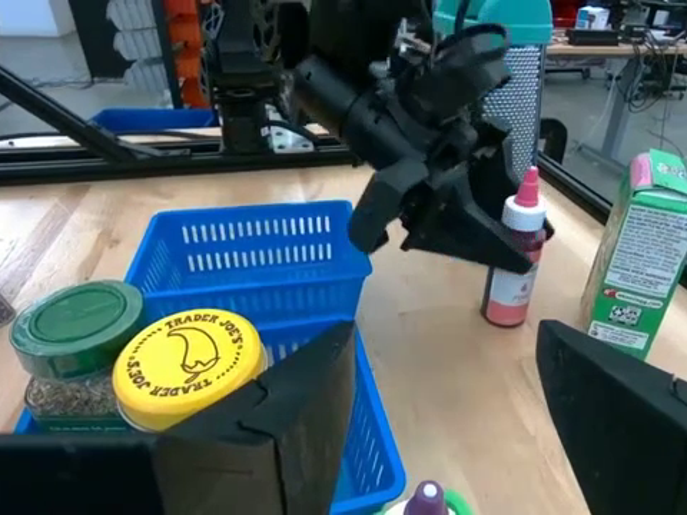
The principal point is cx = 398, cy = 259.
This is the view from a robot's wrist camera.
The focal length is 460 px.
(1) Measured from the gripper fingertips, where does the bottle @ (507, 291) sit? Use cm and the camera axes x right, y up, z backward, and give x, y, z.
Solution: (6.5, -0.1, -22.1)
(2) Could you work out the 3D offset from the gripper's fingertips to the green-lidded jar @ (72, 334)? Three numbers please, in cm, along the camera axes: x right, y up, z backward.
Solution: (-13.1, -0.7, -5.8)
(3) Give the coordinates of the yellow lid relative to where the fingertips meet when the gripper is closed, in cm, camera axes x right, y up, z backward.
Solution: (-8.3, -1.4, -5.1)
